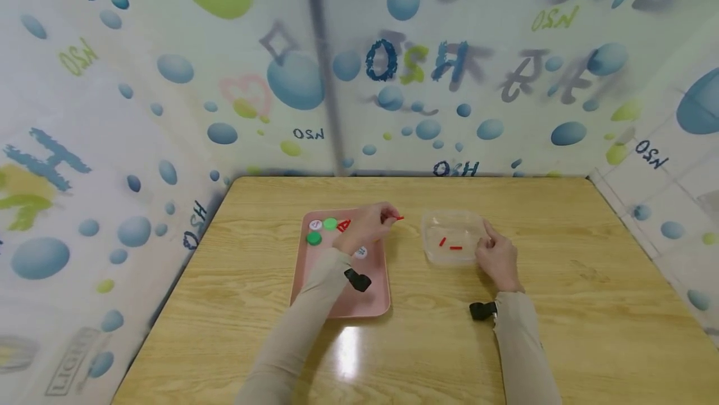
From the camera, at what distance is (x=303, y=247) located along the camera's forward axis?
59.3 cm

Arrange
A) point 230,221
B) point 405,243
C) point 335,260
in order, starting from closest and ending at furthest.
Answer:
point 335,260, point 405,243, point 230,221

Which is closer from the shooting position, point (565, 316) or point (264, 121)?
point (565, 316)

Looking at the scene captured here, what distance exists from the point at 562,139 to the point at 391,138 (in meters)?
0.41

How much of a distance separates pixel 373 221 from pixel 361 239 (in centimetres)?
4.4

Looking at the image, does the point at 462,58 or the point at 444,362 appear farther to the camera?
the point at 462,58

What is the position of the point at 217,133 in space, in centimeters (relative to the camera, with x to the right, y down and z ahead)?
(-36.5, -18.8, 66.0)

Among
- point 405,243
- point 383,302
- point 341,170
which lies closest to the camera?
point 383,302

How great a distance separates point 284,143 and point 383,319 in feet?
1.72

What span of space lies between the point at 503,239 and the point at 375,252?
0.858 feet

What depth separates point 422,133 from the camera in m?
0.67

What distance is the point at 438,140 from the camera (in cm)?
67.6

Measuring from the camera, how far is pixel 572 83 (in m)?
0.55

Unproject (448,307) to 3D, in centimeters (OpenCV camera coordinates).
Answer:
(15.8, 22.3, 50.8)

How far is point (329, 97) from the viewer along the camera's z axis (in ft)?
1.91

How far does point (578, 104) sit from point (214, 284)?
0.89 m

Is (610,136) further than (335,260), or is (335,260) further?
(610,136)

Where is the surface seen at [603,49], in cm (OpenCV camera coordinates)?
(44.9, -31.8, 50.3)

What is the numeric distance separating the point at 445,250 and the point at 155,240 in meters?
0.59

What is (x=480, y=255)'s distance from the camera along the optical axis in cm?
50.5

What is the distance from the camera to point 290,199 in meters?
0.72

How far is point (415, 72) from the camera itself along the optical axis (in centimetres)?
55.0

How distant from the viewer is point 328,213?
0.65 meters
